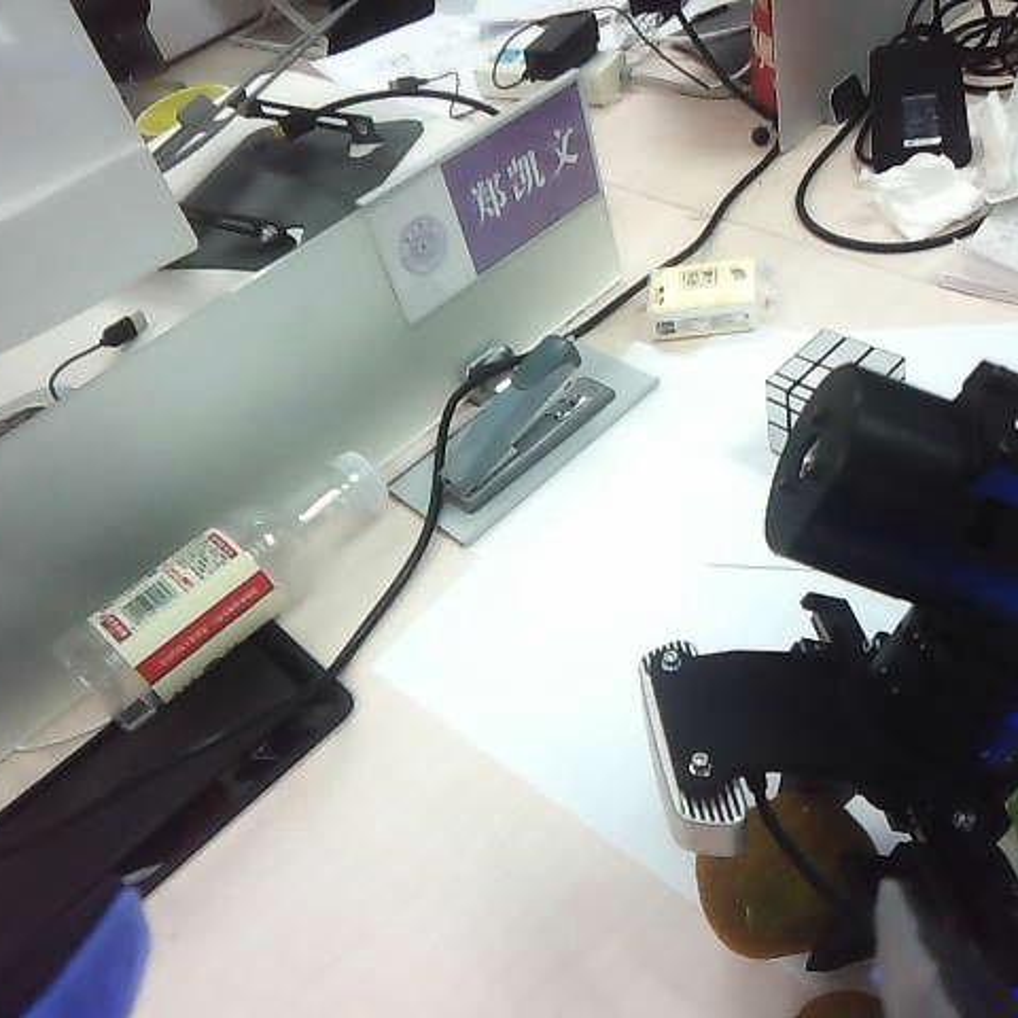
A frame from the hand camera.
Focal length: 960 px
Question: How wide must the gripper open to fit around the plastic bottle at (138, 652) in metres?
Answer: 0.062

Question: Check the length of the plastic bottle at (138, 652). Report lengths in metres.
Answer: 0.198

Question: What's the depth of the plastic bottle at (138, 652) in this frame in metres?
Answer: 0.520

